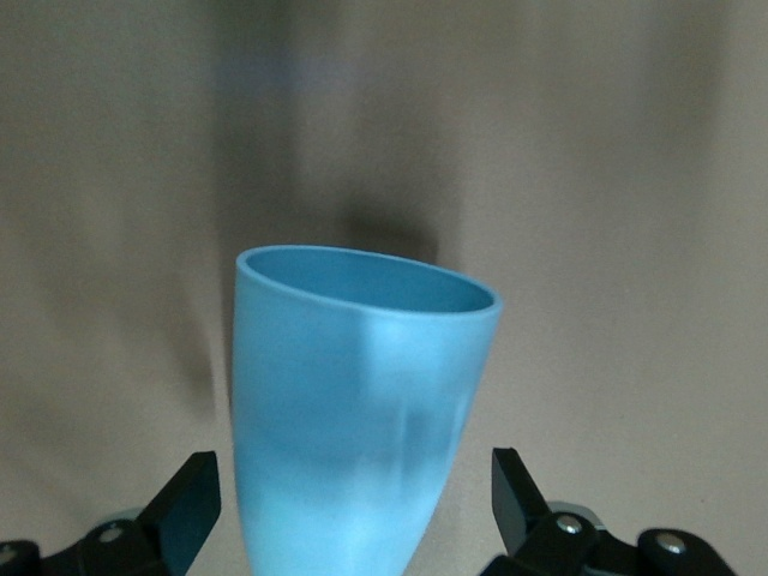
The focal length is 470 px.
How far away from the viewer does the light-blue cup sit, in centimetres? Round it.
11 centimeters.
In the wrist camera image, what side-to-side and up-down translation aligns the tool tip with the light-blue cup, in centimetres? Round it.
0 centimeters right; 5 centimeters up.
